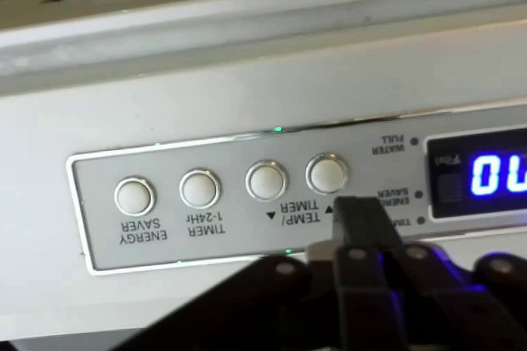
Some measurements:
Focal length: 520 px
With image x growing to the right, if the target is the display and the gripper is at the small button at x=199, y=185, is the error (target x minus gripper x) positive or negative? Positive.
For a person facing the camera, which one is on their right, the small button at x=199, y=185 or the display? The small button.
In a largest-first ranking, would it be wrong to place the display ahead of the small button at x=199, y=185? No.
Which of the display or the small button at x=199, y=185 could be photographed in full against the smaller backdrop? The small button.
